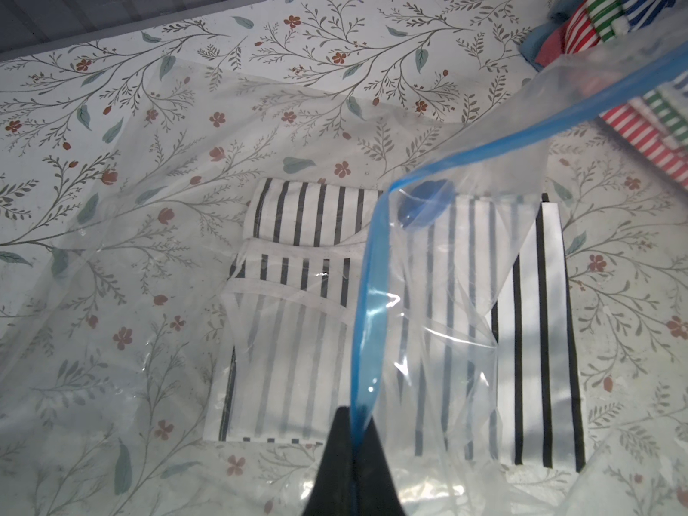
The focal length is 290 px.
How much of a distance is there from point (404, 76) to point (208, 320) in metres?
0.302

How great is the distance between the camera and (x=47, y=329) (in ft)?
0.828

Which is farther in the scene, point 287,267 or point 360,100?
point 360,100

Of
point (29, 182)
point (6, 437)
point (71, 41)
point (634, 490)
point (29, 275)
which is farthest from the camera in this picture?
point (71, 41)

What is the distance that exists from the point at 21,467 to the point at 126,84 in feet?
1.113

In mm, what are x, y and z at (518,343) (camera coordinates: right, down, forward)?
(141, 65, 231)

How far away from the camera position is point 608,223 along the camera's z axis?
259 millimetres

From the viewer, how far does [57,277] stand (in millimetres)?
265

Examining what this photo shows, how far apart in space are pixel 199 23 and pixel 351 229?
0.995ft

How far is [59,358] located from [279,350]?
18.2 centimetres

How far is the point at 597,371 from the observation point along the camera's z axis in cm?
22.7

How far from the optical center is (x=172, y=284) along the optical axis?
0.258m

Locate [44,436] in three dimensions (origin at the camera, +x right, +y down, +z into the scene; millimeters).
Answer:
(-230, 129, 230)

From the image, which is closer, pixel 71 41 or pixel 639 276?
pixel 639 276

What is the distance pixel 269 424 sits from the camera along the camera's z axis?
0.739 ft

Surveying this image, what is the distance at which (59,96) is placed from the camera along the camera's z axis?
1.054ft

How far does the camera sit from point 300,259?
0.259m

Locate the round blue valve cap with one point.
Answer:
(428, 201)
